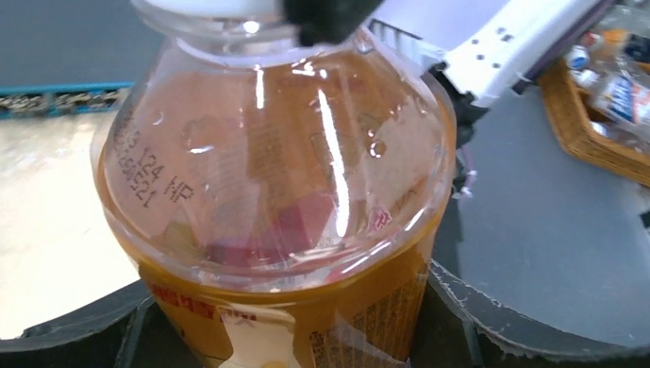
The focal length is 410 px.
- pixel (444, 247) camera depth: 0.507 m.
- pixel (391, 216) depth value: 0.066 m.
- range pixel (612, 295) to pixel (136, 185): 0.697 m.
- pixel (612, 295) depth: 0.576 m.
- camera depth of pixel (69, 143): 0.415 m.
- pixel (498, 208) depth: 0.583 m.
- depth at pixel (136, 185): 0.067 m.
- camera depth of pixel (128, 342): 0.079 m.
